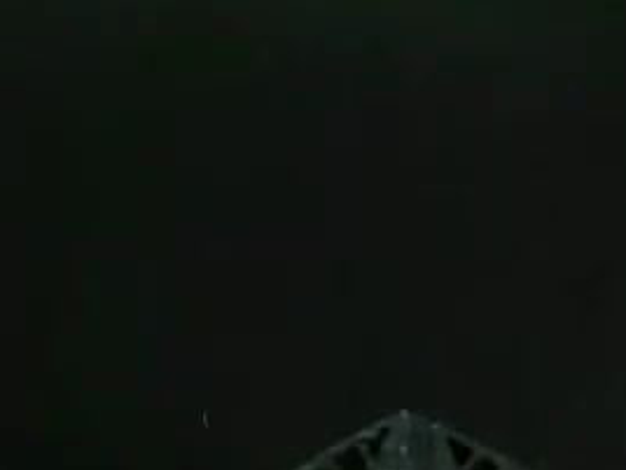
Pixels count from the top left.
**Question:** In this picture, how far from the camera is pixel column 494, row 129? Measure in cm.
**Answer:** 23.4 cm

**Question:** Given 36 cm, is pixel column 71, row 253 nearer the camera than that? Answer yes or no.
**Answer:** Yes

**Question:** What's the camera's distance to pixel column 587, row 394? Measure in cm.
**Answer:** 24.7 cm

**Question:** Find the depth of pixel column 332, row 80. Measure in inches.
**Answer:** 9.3 in

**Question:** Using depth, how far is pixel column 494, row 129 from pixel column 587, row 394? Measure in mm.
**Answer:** 68 mm

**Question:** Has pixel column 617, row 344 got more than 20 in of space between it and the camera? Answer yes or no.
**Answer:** No

